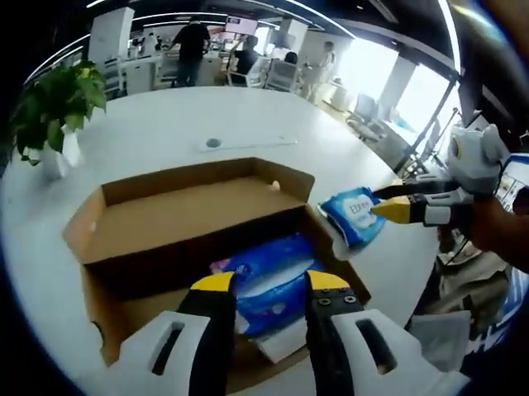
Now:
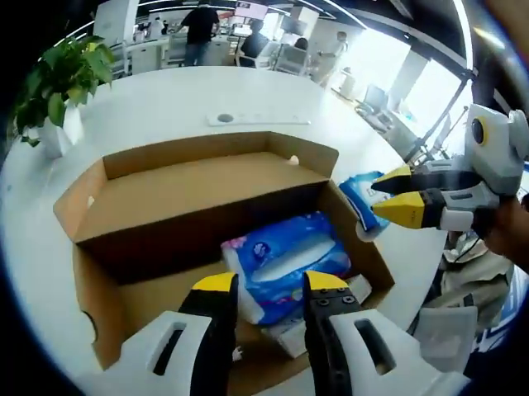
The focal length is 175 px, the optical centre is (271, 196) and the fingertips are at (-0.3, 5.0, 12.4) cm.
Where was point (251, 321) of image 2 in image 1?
[238, 331]
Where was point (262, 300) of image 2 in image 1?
[246, 313]
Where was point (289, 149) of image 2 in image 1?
[272, 174]
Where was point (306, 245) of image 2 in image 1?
[284, 265]
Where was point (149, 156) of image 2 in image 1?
[145, 184]
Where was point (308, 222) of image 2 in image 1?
[288, 244]
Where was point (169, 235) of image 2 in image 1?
[164, 258]
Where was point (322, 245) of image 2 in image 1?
[300, 265]
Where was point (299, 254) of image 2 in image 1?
[279, 273]
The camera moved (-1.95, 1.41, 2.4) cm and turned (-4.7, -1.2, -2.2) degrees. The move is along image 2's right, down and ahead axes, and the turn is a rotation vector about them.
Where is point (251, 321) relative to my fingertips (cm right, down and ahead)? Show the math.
Same point in image 1: (238, 331)
Lens distortion: too large to triangulate
Depth ≈ 14.5 cm
Right of the camera ≈ -2.0 cm
Down from the camera ≈ 12.8 cm
Offset = (right, down, depth) - fingertips = (-2.0, 12.8, 14.5) - (-0.3, 5.0, 12.4) = (-1.7, 7.8, 2.1) cm
Would the fingertips close on that exact spot? no
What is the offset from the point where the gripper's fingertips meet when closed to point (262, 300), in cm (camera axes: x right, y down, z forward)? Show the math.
Same point in image 1: (246, 313)
Lens distortion: too large to triangulate
Depth ≈ 14.5 cm
Right of the camera ≈ -0.8 cm
Down from the camera ≈ 9.9 cm
Offset = (right, down, depth) - fingertips = (-0.8, 9.9, 14.5) - (-0.3, 5.0, 12.4) = (-0.5, 4.9, 2.1) cm
Would the fingertips close on that exact spot? no
